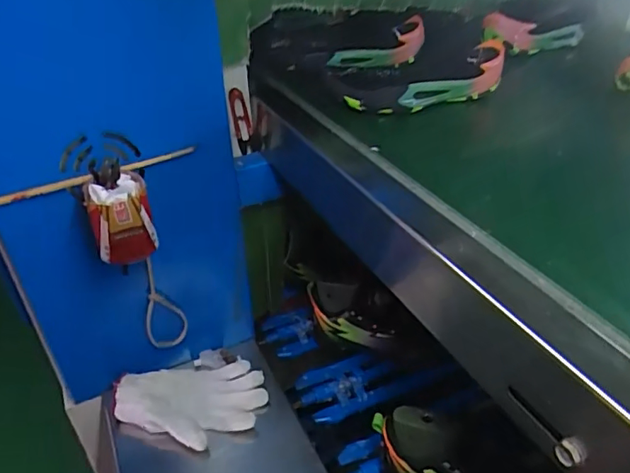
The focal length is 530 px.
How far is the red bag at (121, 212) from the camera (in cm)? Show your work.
Edge pixels: (121, 172), (144, 259)
Real span ≈ 10.3 cm
Span in the image = sqrt((144 - 121)^2 + (259 - 172)^2) = 90 px
Distance from the camera = focal length * real span / span in the image = 530 * 10.3 / 90 = 60.7 cm
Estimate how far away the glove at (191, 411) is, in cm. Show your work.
Edge pixels: (115, 417), (269, 398)
Real span ≈ 21.2 cm
Span in the image = sqrt((269 - 115)^2 + (417 - 398)^2) = 155 px
Distance from the camera = focal length * real span / span in the image = 530 * 21.2 / 155 = 72.5 cm
